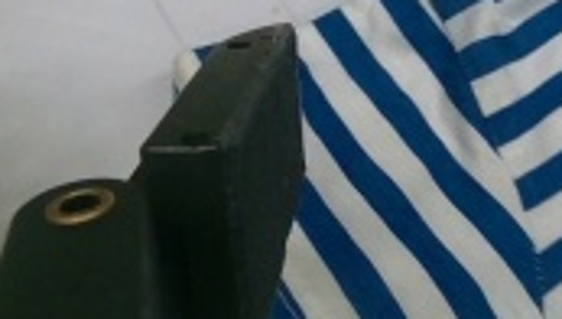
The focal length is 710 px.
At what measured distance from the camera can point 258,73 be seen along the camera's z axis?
9.6 centimetres

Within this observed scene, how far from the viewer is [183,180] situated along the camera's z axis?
0.080 meters

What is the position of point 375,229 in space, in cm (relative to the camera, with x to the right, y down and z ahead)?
(2.4, 1.8, 17.8)

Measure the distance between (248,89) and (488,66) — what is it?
0.113 m

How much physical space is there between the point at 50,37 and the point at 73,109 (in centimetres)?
2.3

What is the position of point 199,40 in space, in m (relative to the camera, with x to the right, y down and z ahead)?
(-0.021, -0.033, 0.202)

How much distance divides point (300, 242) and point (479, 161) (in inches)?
1.99

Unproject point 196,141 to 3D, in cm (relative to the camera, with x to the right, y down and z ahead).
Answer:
(-0.9, -0.2, 8.2)

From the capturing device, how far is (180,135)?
83mm

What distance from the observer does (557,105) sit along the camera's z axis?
0.592 feet

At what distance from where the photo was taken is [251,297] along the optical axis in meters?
0.086

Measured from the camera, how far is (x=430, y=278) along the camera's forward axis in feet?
0.560

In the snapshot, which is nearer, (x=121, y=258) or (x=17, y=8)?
(x=121, y=258)

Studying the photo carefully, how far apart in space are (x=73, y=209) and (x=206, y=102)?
0.76 inches

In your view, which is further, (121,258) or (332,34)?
(332,34)

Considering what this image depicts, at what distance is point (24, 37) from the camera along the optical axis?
0.210m

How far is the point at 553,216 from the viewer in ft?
0.566

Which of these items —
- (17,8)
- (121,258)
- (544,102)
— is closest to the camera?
(121,258)

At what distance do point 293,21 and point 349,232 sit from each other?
63mm

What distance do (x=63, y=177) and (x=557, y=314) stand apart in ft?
0.426

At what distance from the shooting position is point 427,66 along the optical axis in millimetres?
190

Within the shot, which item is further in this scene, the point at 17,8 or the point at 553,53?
the point at 17,8

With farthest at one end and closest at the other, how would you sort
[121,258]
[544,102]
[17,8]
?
[17,8]
[544,102]
[121,258]
